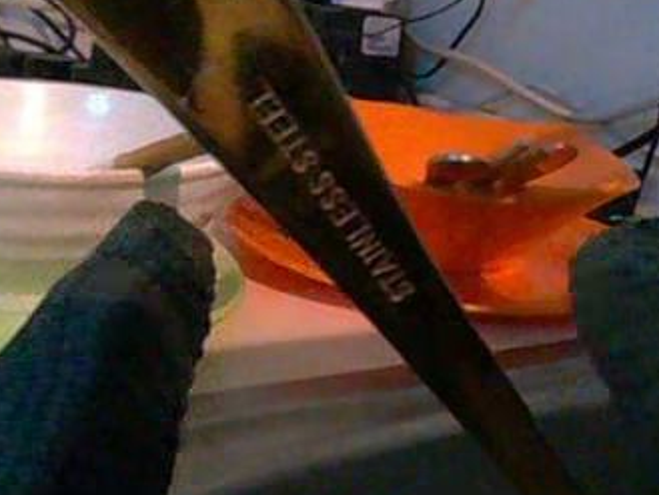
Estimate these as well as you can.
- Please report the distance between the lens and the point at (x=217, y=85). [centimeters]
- 7.4cm.
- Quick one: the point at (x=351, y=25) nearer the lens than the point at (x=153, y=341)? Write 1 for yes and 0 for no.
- 0
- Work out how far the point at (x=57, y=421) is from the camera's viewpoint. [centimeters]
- 6.5cm.
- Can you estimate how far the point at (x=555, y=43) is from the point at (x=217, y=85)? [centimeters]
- 54.5cm.
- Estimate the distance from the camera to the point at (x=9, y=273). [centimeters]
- 26.4cm.
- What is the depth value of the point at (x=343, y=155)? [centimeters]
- 8.1cm.
